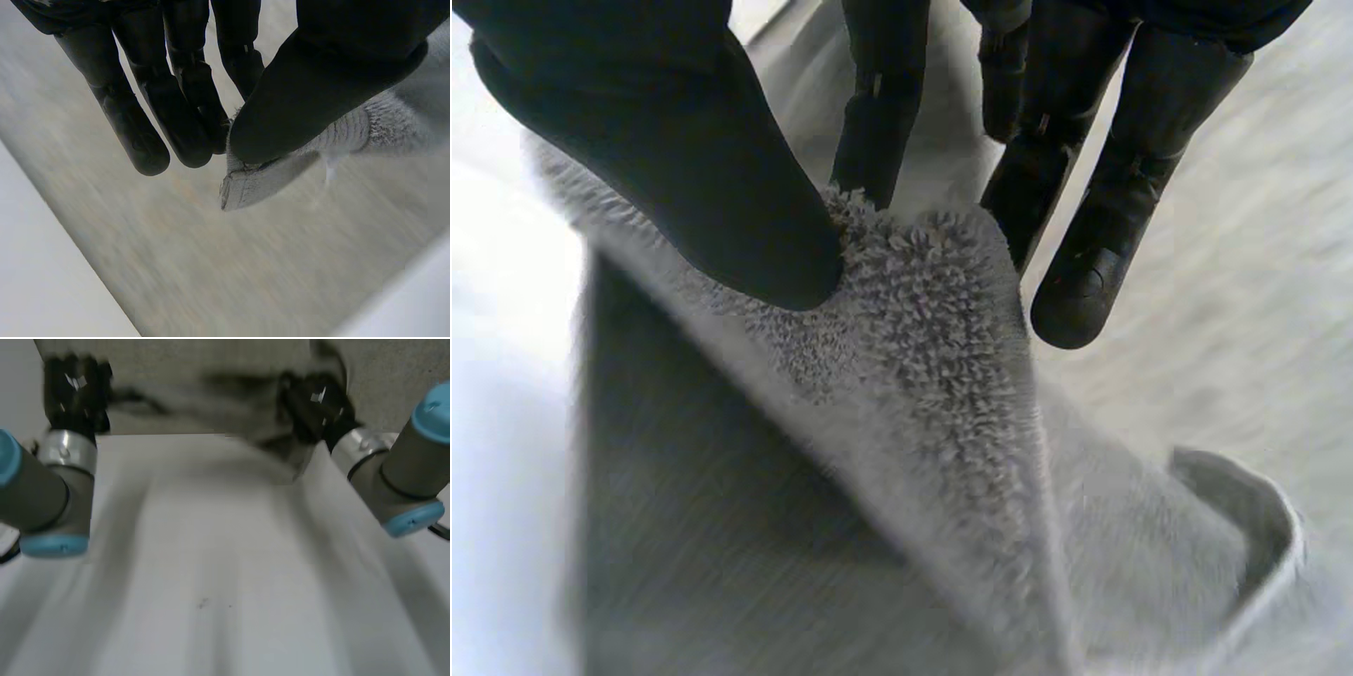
**Question:** how about the spot at pixel (407, 179), is it farther than 26 centimetres from the camera
**Answer:** yes

**Question:** Along the viewing direction, how far away is the spot at pixel (321, 261)?
**Answer:** 56.9 centimetres

**Question:** Camera-to-spot at pixel (173, 258) range?
**Answer:** 59.7 centimetres

**Question:** distance from camera to the spot at pixel (198, 220)?
**Answer:** 60.3 centimetres

**Question:** distance from camera to the spot at pixel (367, 179)?
**Answer:** 58.2 centimetres

**Question:** the depth at the spot at pixel (395, 232)?
**Answer:** 56.3 centimetres

**Question:** Give me the range from the camera to the spot at pixel (85, 183).
**Answer:** 63.1 centimetres

